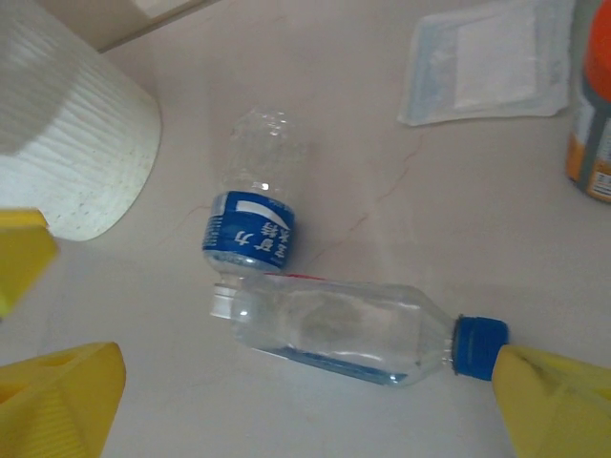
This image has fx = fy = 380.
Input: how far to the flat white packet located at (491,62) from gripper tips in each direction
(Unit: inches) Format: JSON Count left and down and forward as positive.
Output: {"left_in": -5.0, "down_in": -2.3, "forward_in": 8.5}
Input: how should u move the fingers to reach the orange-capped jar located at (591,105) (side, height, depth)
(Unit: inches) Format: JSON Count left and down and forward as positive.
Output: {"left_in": -4.4, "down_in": -2.0, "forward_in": 3.4}
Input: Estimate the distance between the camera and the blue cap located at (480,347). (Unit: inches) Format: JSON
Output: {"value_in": 7.1}
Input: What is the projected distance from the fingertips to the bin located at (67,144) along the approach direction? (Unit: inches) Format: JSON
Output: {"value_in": 11.3}
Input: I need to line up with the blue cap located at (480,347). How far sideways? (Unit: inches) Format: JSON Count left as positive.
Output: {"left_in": -3.3}
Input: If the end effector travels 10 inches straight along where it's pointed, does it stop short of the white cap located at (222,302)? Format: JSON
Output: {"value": false}
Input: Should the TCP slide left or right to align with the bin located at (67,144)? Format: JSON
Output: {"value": "left"}
